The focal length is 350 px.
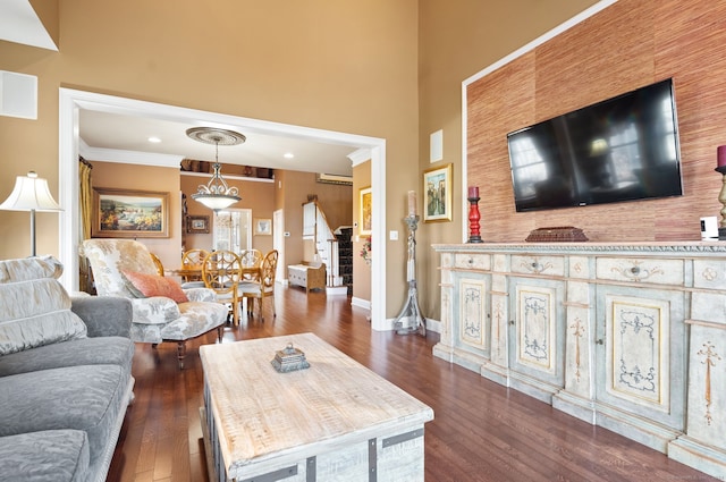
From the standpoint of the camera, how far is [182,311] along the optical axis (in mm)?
3238

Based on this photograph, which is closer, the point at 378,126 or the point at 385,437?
the point at 385,437

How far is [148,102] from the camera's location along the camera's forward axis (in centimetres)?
329

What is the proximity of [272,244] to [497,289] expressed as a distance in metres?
9.12

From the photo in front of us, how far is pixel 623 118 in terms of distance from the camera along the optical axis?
7.79 feet

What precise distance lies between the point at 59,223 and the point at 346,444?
3.27m

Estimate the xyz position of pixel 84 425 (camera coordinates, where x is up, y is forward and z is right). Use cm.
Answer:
(-61, 117, -92)

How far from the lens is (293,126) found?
3.95 m

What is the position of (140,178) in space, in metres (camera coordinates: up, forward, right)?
(1.24, 7.00, -4.44)

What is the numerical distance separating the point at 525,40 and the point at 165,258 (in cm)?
728

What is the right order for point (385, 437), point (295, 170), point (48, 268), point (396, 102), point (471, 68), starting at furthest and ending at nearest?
point (295, 170)
point (396, 102)
point (471, 68)
point (48, 268)
point (385, 437)

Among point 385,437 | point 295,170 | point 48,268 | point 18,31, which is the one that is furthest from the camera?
point 295,170

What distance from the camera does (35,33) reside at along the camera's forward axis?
2.77m

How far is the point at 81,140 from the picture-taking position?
6027 millimetres

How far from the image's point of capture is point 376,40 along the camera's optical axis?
4.48m

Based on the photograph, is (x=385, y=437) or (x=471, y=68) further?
(x=471, y=68)

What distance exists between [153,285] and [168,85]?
1917 millimetres

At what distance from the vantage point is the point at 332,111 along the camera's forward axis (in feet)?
13.8

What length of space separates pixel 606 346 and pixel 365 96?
363cm

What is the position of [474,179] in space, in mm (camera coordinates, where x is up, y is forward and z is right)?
(667, 3822, 1217)

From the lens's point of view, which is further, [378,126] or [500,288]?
[378,126]

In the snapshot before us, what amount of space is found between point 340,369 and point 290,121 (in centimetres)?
309

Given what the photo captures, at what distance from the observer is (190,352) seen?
3.53 metres
